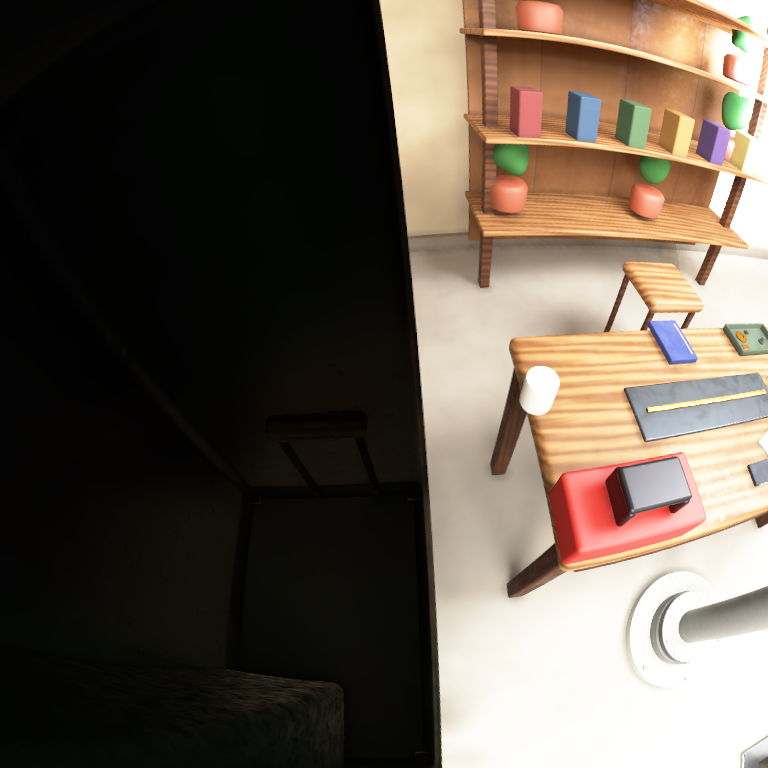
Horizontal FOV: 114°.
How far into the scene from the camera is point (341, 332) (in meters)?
0.986

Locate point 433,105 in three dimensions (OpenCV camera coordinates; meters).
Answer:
(0.319, -1.797, 2.032)

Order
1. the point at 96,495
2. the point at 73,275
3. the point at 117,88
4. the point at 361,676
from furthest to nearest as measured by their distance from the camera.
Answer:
the point at 361,676, the point at 96,495, the point at 73,275, the point at 117,88

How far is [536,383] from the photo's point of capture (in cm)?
90.0

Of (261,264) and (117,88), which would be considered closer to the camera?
(117,88)

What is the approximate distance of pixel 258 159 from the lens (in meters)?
0.613

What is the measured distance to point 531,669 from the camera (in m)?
1.175

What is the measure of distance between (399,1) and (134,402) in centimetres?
249.1

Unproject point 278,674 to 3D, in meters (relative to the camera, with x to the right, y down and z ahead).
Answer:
(-0.444, 1.222, 1.264)

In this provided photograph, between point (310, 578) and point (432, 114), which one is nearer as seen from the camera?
point (310, 578)

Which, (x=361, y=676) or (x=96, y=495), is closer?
(x=96, y=495)

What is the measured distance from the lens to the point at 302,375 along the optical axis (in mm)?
1121

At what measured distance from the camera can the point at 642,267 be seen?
1.585 meters

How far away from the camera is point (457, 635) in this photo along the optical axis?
1.316 meters

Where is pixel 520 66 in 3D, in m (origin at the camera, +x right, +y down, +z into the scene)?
(0.782, -1.819, 1.591)

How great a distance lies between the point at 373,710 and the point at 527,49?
331.7 centimetres

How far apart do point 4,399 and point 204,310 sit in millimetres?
559

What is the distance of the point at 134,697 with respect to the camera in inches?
17.92

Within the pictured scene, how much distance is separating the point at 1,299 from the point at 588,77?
2.851 metres

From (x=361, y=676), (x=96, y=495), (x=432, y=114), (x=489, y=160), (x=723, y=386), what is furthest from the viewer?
(x=432, y=114)

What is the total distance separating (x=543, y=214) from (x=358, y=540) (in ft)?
6.841

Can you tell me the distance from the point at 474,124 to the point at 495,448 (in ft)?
5.491

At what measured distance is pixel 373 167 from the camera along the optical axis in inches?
25.14
